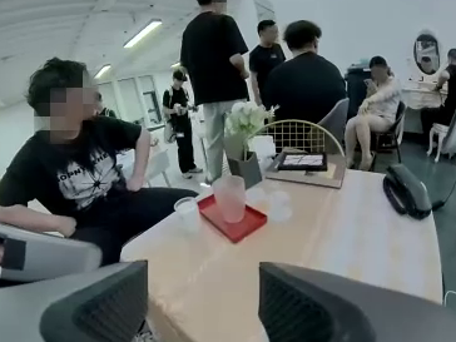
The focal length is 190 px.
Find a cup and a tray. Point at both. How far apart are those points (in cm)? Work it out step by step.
Cup: at (228, 189), depth ≈ 43.1 cm
Tray: at (253, 221), depth ≈ 43.2 cm
Gap across the image ≈ 9.8 cm
Depth gap = 43.2 − 43.1 = 0.1 cm
Total distance = √(gap across the image² + depth gap²) = √(9.8² + 0.1²) = 9.8 cm
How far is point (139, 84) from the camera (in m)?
4.86
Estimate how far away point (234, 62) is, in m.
1.19
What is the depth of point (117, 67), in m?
4.39
